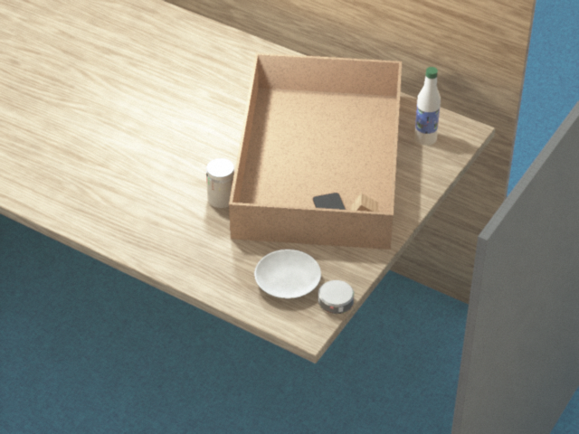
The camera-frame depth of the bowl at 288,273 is 3.47 meters.
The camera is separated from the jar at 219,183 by 3.57 meters.
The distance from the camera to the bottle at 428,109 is 3.73 meters.
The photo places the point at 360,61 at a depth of 3.88 meters.
